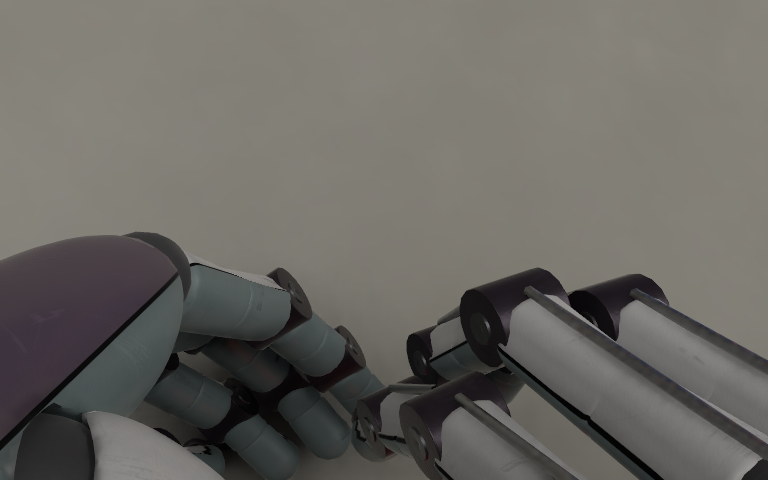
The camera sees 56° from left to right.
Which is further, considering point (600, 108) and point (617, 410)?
point (600, 108)

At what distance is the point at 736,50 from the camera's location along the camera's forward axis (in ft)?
1.213

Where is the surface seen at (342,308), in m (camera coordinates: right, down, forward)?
(-0.015, 0.024, 0.252)

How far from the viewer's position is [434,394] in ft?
0.432

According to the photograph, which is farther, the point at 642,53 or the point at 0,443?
the point at 642,53

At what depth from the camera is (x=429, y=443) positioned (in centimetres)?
12.7

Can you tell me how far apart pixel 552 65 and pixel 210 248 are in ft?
0.582

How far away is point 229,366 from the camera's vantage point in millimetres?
201

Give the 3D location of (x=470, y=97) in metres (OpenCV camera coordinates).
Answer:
(0.037, -0.060, 0.303)

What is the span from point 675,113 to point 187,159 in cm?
22.6

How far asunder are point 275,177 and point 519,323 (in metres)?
0.149

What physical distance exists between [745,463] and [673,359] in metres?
0.032

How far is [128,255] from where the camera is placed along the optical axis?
11.3 centimetres

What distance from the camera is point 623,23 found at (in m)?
0.350

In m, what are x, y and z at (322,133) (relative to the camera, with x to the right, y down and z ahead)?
(-0.023, -0.041, 0.274)

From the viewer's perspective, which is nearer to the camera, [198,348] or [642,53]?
[198,348]

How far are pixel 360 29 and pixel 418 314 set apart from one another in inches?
4.82

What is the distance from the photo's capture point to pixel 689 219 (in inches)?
12.52

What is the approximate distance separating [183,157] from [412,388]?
144 mm

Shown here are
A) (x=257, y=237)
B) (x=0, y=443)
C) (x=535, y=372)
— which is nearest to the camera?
(x=0, y=443)

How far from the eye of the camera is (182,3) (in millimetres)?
275

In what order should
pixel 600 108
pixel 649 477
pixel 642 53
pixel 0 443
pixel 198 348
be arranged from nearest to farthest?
pixel 0 443 < pixel 649 477 < pixel 198 348 < pixel 600 108 < pixel 642 53

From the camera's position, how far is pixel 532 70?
1.050 feet
